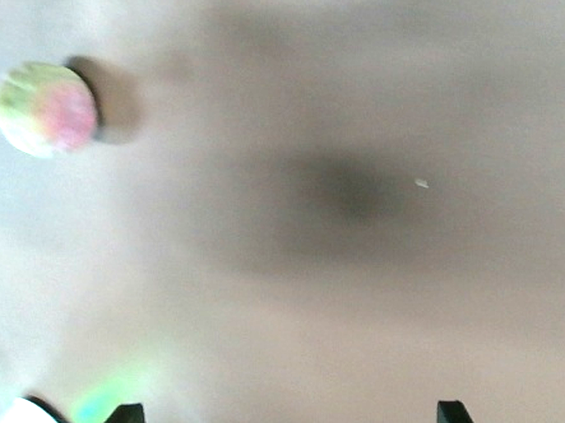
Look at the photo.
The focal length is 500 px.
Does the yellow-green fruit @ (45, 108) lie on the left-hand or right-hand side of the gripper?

left

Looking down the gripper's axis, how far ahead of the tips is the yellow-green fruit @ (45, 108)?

around 24.2 centimetres

